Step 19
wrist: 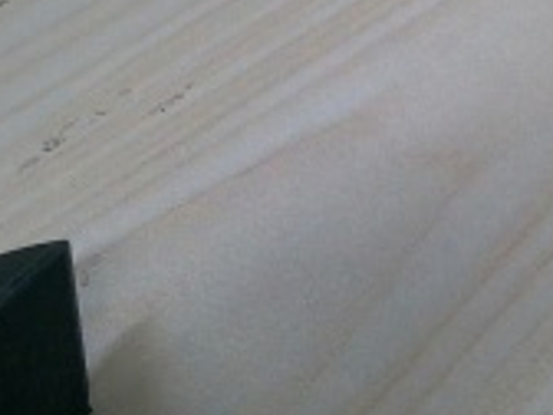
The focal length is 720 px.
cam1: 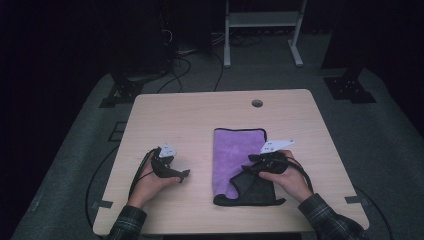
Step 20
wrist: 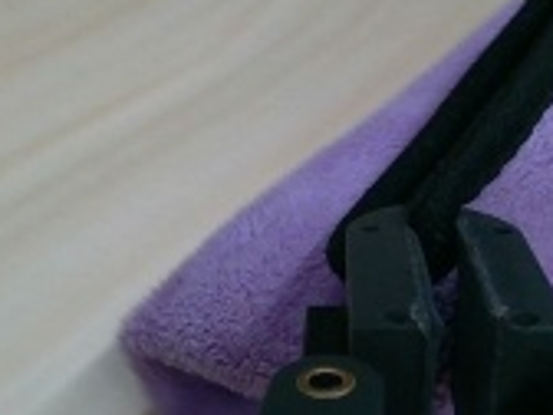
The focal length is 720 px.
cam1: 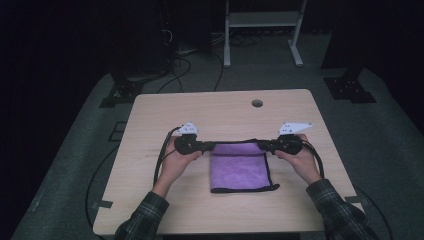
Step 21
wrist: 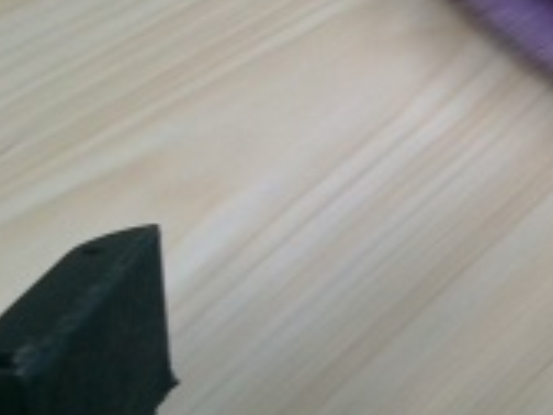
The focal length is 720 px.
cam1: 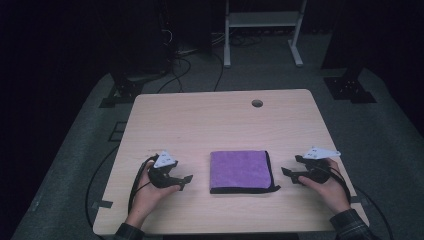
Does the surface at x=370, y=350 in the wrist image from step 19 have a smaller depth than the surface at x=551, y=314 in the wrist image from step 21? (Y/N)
Y
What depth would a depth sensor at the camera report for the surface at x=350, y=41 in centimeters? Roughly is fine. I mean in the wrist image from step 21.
19cm
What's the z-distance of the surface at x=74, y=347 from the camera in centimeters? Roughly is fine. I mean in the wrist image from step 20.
18cm
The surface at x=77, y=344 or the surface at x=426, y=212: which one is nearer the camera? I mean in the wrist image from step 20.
the surface at x=426, y=212
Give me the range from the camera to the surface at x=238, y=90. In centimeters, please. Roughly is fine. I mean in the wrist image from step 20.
25cm
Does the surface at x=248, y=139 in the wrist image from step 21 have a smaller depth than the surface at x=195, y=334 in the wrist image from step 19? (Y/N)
N
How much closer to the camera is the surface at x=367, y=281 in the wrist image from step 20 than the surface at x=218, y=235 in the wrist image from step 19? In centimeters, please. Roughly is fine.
2cm
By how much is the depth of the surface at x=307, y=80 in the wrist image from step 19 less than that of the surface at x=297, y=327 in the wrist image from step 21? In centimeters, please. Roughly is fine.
2cm
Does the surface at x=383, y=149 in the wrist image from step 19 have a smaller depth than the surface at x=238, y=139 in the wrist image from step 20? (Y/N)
Y
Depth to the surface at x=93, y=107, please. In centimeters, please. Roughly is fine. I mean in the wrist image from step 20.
24cm
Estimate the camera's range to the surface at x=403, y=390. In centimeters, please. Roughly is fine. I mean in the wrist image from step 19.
10cm
